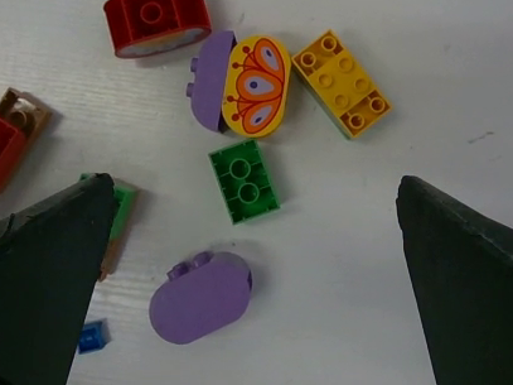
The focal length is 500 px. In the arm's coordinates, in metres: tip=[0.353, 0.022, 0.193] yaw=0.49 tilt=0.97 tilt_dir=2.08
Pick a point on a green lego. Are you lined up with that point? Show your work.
Green lego: pixel (240, 168)
Spot straight below the gripper: (271, 177)
Offset right in the picture ≈ -0.020 m
Offset up in the picture ≈ 0.006 m
Picture right, in the arm's axes = (cos(yaw), sin(yaw)) = (cos(0.49), sin(0.49)) = (0.882, 0.471)
Picture up, in the arm's axes = (-sin(yaw), cos(yaw)) = (-0.471, 0.882)
Move = offset right × picture right + offset up × picture up = -0.020 × (0.882, 0.471) + 0.006 × (-0.471, 0.882) = (-0.020, -0.004) m
New position = tip + move = (0.353, 0.022) + (-0.020, -0.004) = (0.333, 0.018) m
Distance to move = √((-0.020)² + (-0.004)²) = 0.02040 m
Lined up (within 0.02 m)? 0.02040 ≥ 0.02, so no
